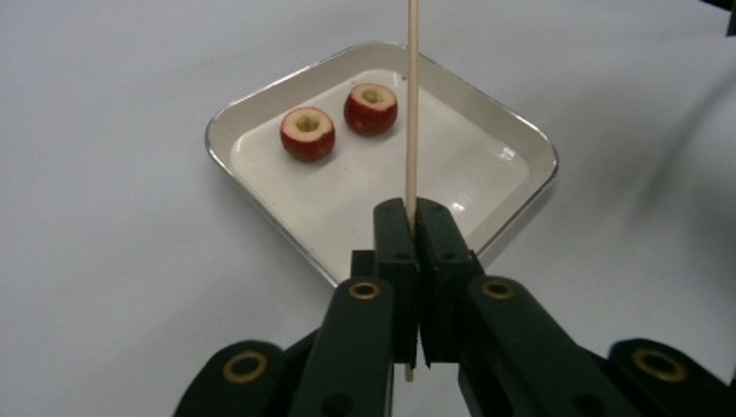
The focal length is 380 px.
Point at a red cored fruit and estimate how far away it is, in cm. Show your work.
Pixel: (308, 127)
Edge pixels: (280, 134), (334, 134)
Apparent size = 334 - 280 = 54 px
Real size ≈ 2.8 cm
Distance = focal length * real size / apparent size = 380 * 2.8 / 54 = 19.7 cm
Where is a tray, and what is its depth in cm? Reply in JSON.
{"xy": [486, 169], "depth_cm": 21.8}
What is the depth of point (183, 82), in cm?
24.3
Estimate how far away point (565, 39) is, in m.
0.314
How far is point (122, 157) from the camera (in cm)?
20.4
